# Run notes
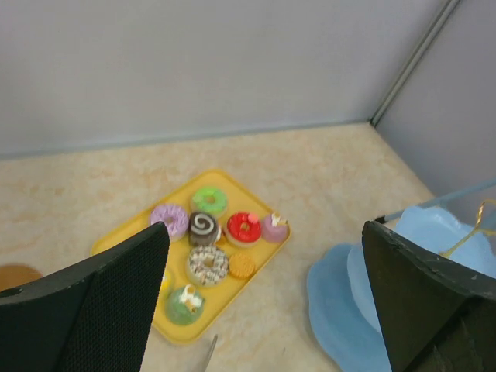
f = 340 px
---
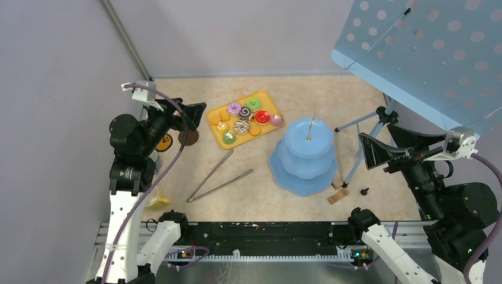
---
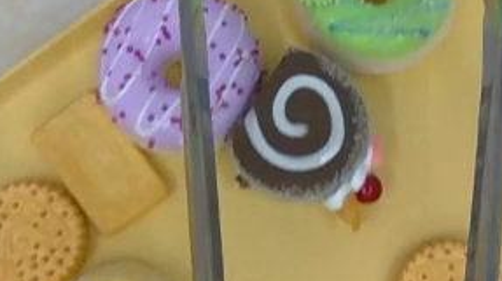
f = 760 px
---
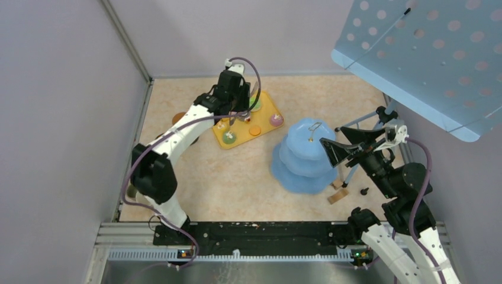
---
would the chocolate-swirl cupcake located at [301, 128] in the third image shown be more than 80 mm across No.
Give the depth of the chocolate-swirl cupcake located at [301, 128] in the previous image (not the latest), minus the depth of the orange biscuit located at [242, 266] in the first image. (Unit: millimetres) -267 mm.
